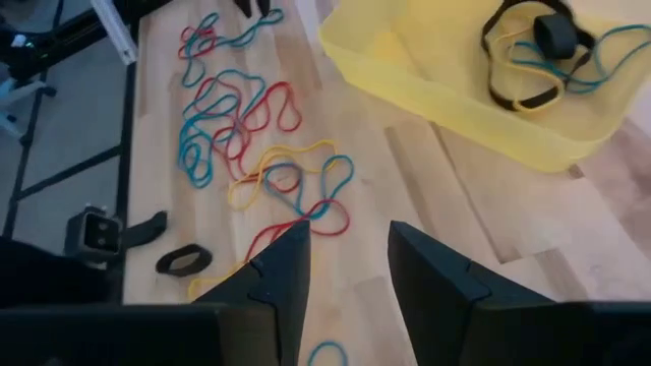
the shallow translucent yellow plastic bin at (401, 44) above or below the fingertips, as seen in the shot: above
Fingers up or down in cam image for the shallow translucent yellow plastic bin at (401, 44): up
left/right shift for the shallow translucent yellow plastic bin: right by 7.3 centimetres
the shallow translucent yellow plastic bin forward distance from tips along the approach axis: 30.1 centimetres
